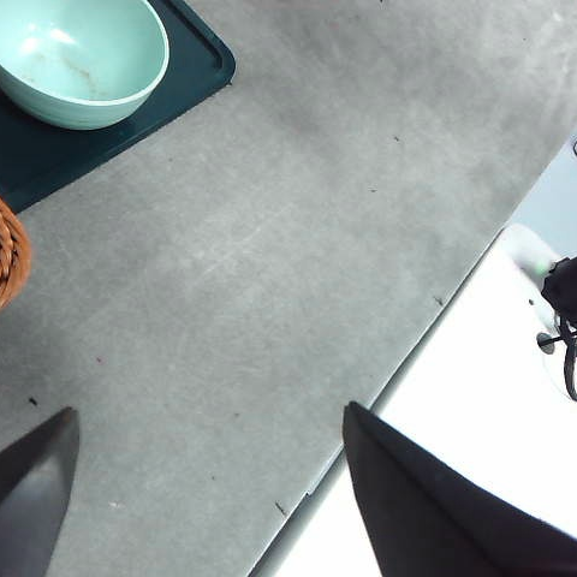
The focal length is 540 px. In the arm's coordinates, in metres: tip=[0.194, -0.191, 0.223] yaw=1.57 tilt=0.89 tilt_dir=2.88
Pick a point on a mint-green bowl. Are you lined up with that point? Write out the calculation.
Mint-green bowl: pixel (71, 54)
Spot straight below the gripper: (102, 517)
Gap right in the image ≈ -0.054 m
Gap up in the image ≈ 0.309 m
Image right, in the arm's axes = (cos(yaw), sin(yaw)) = (cos(1.57), sin(1.57)) = (0.001, 1.000)
Image up, in the arm's axes = (-sin(yaw), cos(yaw)) = (-1.000, 0.001)
Move = gap right × image right + gap up × image up = -0.054 × (0.001, 1.000) + 0.309 × (-1.000, 0.001) = (-0.309, -0.054) m
Goal = tip + move = (0.194, -0.191) + (-0.309, -0.054) = (-0.115, -0.245) m
Length of the move = √((-0.309)² + (-0.054)²) = 0.314 m
Lined up (within 0.02 m)? 0.314 ≥ 0.02, so no
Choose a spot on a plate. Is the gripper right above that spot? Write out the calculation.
Plate: pixel (35, 150)
Spot straight below the gripper: (102, 517)
Gap right in the image ≈ -0.066 m
Gap up in the image ≈ 0.220 m
Image right, in the arm's axes = (cos(yaw), sin(yaw)) = (cos(1.57), sin(1.57)) = (0.001, 1.000)
Image up, in the arm's axes = (-sin(yaw), cos(yaw)) = (-1.000, 0.001)
Move = gap right × image right + gap up × image up = -0.066 × (0.001, 1.000) + 0.220 × (-1.000, 0.001) = (-0.220, -0.066) m
Goal = tip + move = (0.194, -0.191) + (-0.220, -0.066) = (-0.026, -0.257) m
Length of the move = √((-0.220)² + (-0.066)²) = 0.230 m
Lined up (within 0.02 m)? 0.230 ≥ 0.02, so no
